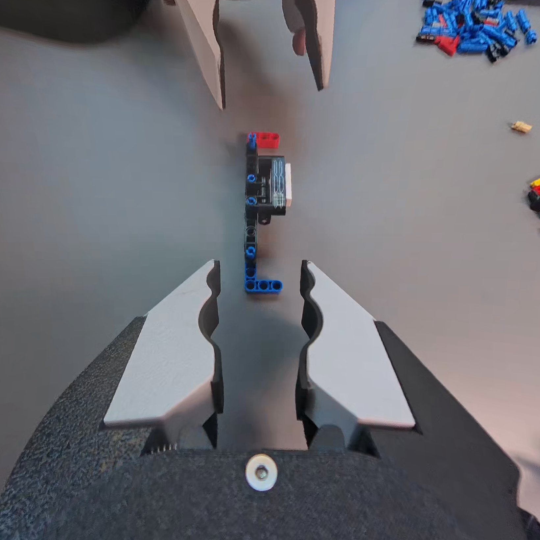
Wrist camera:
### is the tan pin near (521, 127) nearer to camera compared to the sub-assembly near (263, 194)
no

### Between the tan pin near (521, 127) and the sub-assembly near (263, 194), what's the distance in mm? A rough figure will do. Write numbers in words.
two hundred twenty-two millimetres

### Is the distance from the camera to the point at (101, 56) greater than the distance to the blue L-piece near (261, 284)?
yes

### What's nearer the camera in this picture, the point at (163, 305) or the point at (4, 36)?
the point at (163, 305)

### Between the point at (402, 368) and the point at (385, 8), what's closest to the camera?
the point at (402, 368)

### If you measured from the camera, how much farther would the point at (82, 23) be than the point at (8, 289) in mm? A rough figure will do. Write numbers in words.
sixty-four millimetres

